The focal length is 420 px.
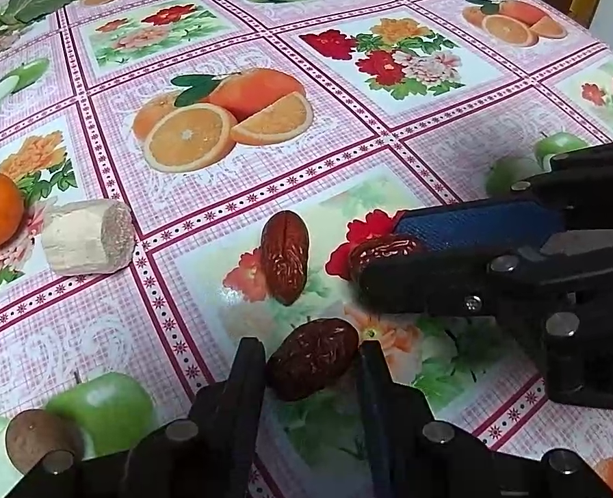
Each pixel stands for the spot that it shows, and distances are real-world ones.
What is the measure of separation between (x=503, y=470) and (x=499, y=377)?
6.2 centimetres

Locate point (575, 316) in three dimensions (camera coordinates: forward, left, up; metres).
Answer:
(0.068, -0.051, -0.013)

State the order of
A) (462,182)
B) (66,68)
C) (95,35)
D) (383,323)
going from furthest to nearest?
(95,35) > (66,68) > (462,182) > (383,323)

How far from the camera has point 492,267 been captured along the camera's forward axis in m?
0.093

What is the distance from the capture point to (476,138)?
0.193 meters

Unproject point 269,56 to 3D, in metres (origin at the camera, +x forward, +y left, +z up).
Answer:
(0.230, 0.022, 0.113)

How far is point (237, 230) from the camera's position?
0.517 ft

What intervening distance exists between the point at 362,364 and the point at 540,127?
0.176 meters

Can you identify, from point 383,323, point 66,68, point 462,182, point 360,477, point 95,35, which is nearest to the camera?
point 360,477

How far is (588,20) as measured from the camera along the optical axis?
3.003ft

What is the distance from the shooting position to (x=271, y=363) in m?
0.119

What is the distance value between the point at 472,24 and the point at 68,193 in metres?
0.285

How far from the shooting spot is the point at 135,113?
0.199 meters

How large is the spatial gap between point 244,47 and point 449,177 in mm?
148

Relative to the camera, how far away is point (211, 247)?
0.153 meters

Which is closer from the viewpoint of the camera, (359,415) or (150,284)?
(359,415)

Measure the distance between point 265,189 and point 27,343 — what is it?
0.112 m

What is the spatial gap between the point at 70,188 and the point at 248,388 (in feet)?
0.434

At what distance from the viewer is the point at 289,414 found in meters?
0.119

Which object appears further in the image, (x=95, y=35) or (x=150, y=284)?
(x=95, y=35)

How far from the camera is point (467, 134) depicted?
194 mm

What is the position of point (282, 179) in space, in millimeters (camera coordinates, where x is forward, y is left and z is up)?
(174, 10, 29)

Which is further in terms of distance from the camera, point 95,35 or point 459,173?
point 95,35
